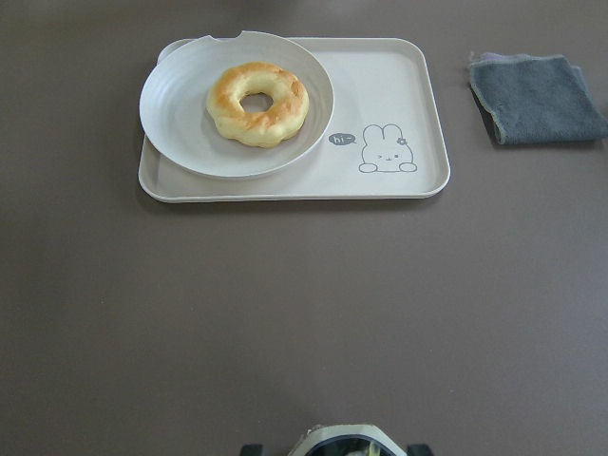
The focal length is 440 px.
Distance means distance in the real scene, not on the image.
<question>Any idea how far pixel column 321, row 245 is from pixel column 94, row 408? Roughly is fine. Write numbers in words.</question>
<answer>Twenty-three centimetres</answer>
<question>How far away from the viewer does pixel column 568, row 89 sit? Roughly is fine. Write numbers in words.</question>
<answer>Fifty centimetres</answer>
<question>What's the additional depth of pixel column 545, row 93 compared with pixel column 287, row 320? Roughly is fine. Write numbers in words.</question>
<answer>Twelve centimetres</answer>
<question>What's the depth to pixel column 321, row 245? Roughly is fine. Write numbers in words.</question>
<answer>Forty-one centimetres</answer>
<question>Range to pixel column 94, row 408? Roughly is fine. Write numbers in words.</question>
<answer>Thirty-four centimetres</answer>
